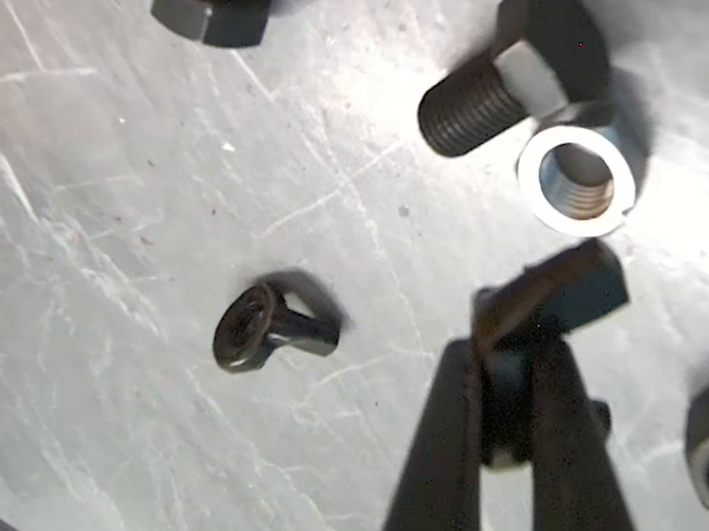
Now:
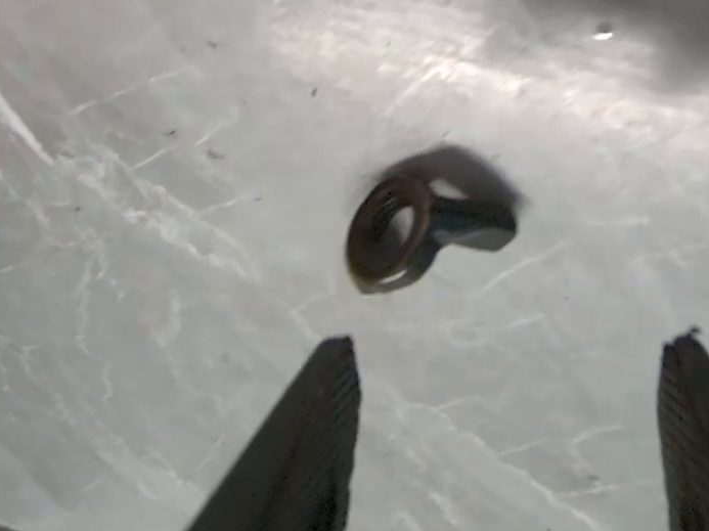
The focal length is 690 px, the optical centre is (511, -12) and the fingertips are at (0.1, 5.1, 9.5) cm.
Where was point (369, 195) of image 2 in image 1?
[241, 295]
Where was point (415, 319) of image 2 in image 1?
[271, 395]
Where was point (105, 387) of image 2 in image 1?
[52, 399]
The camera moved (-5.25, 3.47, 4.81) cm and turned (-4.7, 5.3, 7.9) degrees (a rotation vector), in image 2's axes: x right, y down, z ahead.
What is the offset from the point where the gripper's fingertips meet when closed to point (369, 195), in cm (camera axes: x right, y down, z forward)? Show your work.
Match in image 1: (241, 295)
Lens distortion: small
Corrected for the turn = (241, 295) rotated by (4.7, -5.3, -7.9) degrees = (218, 278)
Parallax in x = 218 - 369 = -151 px
Pixels from centre = 218 - 511 = -293 px
Depth = (focal length × move right - pixels from centre × move ahead) / parallax = (690 × (-5.25) - (-293) × 4.81) / (-151) = (-3622.5 - (-1409.33)) / (-151) = -2213.17 / (-151) = 14.7 cm
Right of the camera ≈ -3.0 cm
Down from the camera ≈ 4.1 cm
Offset = (right, down, depth) - fingertips = (-3.0, 4.1, 14.7) - (0.1, 5.1, 9.5) = (-3.1, -1.0, 5.2) cm
Between the fingers? no
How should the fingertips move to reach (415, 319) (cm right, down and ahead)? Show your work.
Match in image 1: (271, 395)
Lens distortion: small
Corrected for the turn = (271, 395) rotated by (4.7, -5.3, -7.9) degrees = (265, 366)
Parallax in x = 265 - 415 = -150 px
Pixels from centre = 265 - 511 = -246 px
Depth = (focal length × move right - pixels from centre × move ahead) / parallax = (690 × (-5.25) - (-246) × 4.81) / (-150) = (-3622.5 - (-1183.26)) / (-150) = -2439.24 / (-150) = 16.3 cm
Right of the camera ≈ -2.3 cm
Down from the camera ≈ 7.3 cm
Offset = (right, down, depth) - fingertips = (-2.3, 7.3, 16.3) - (0.1, 5.1, 9.5) = (-2.4, 2.2, 6.8) cm
Between the fingers? no
